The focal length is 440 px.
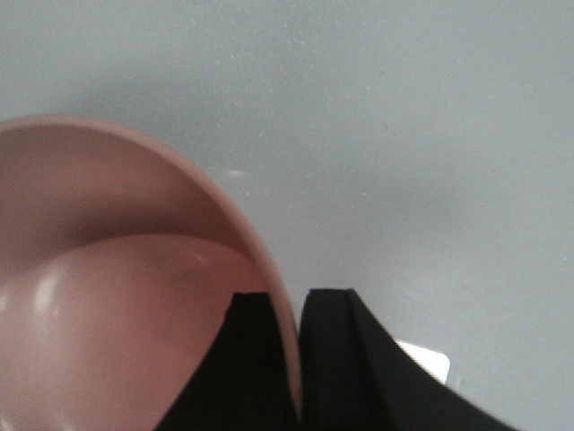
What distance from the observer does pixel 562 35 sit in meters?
0.19

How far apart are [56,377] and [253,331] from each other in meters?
0.10

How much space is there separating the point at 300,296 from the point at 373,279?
3.2 centimetres

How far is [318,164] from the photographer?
0.20 metres

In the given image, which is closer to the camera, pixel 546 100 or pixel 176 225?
pixel 176 225

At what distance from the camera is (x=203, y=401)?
0.244 ft

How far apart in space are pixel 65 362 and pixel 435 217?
0.15 metres

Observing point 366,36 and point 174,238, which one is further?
point 366,36

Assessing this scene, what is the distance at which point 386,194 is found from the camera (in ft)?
0.63

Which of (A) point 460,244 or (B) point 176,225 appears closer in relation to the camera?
(B) point 176,225

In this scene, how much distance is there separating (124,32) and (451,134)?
155 mm

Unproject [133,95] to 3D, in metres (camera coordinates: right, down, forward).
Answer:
(-0.070, -0.050, 0.205)

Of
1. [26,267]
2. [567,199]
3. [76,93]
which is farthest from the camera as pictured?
[76,93]

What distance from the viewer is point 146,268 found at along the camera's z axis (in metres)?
0.16

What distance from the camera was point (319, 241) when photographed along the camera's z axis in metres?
0.19

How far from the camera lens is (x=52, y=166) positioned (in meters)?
0.13

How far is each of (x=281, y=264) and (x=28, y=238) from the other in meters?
0.10

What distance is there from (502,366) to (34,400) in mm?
177

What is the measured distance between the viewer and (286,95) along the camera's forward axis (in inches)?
7.79

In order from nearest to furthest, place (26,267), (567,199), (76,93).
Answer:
(26,267)
(567,199)
(76,93)

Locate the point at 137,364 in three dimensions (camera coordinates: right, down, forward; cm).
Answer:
(-5.2, 5.6, 15.7)

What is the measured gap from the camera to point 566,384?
0.597 feet

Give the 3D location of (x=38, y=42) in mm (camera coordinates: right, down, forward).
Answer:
(-117, -77, 211)
